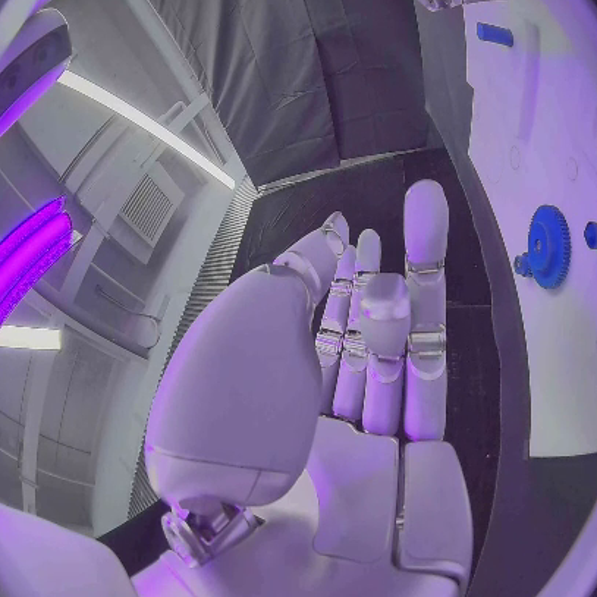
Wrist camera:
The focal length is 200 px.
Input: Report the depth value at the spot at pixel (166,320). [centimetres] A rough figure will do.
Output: 160 cm
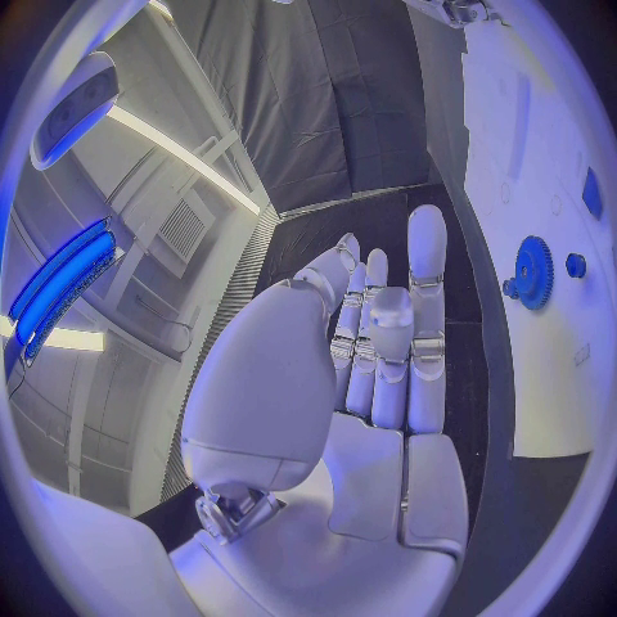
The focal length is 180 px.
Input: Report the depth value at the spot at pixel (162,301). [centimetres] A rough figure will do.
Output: 156 cm
